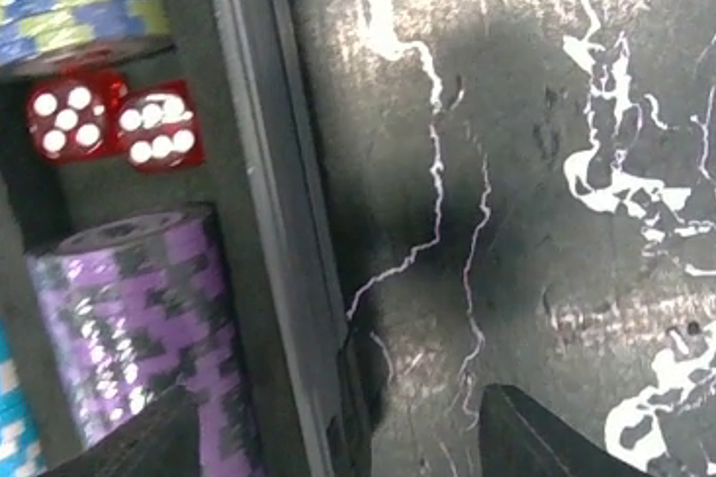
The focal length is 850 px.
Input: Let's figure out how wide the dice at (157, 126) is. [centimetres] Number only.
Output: 1.7
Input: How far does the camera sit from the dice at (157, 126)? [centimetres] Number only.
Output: 17.6
